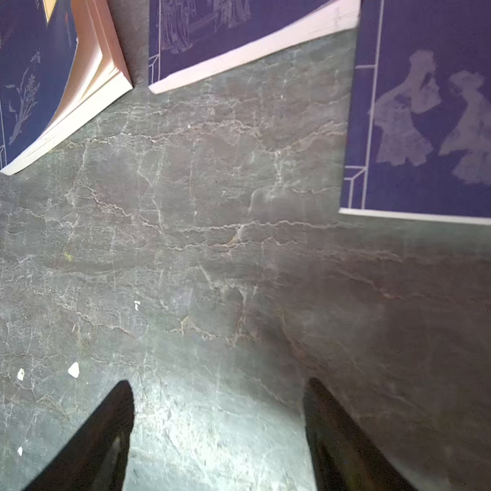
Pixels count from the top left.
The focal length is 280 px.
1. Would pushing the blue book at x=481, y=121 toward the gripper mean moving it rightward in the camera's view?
No.
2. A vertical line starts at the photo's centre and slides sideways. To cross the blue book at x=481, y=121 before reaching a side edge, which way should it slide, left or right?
Right.
